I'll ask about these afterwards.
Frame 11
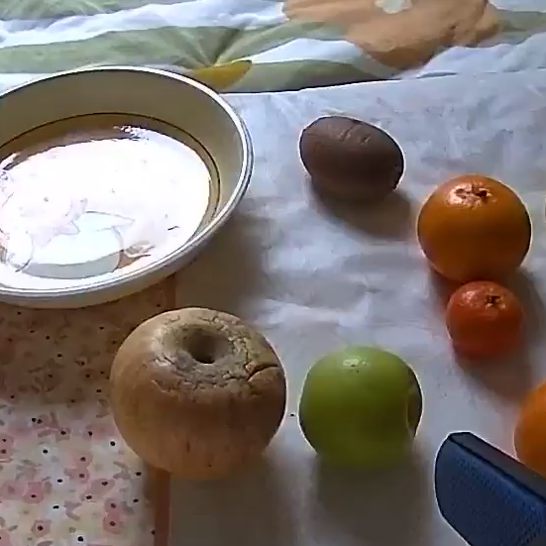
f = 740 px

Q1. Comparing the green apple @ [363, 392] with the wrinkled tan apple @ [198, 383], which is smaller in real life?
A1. green apple

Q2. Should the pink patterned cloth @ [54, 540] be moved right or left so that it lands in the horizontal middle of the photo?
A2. right

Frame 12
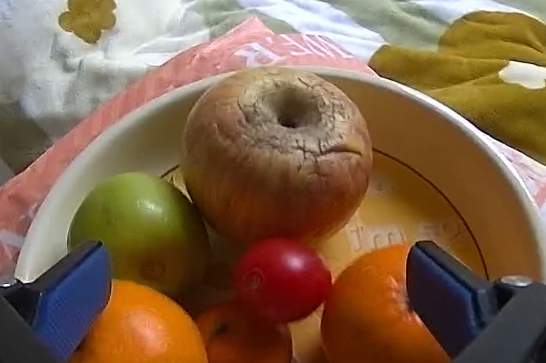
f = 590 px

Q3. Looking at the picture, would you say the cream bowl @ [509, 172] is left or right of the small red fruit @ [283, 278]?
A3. right

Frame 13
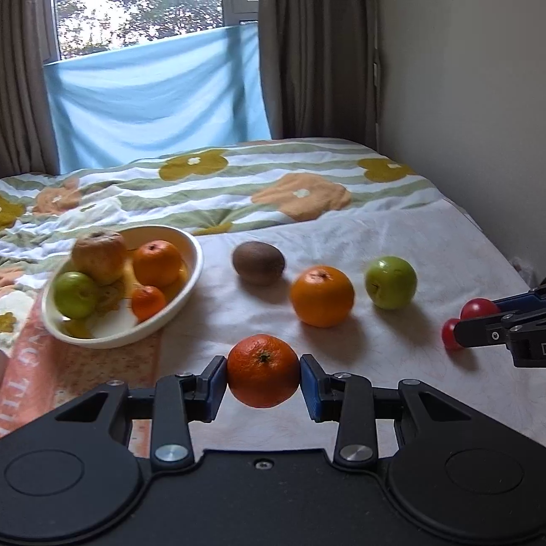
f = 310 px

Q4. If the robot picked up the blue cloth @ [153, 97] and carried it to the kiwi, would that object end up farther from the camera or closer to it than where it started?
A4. closer

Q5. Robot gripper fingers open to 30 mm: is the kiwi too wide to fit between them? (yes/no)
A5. yes

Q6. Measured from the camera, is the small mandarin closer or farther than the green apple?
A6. closer

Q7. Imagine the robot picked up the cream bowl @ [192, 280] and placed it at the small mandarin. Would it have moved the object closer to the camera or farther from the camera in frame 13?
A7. closer

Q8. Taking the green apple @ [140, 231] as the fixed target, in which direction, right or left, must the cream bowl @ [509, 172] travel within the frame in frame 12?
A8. left

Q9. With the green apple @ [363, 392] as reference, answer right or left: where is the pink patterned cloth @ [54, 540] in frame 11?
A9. left

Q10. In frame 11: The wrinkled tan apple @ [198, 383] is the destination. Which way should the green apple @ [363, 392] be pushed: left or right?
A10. left

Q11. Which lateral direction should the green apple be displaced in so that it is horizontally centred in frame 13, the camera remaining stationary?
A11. left

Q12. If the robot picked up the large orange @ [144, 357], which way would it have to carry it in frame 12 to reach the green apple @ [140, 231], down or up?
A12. up

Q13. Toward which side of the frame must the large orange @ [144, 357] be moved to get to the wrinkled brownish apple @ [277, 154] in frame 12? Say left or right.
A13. right

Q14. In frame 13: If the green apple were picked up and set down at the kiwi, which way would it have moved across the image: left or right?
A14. left

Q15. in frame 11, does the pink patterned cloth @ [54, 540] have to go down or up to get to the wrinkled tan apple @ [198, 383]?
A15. up

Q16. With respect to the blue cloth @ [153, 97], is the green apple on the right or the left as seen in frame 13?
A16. right

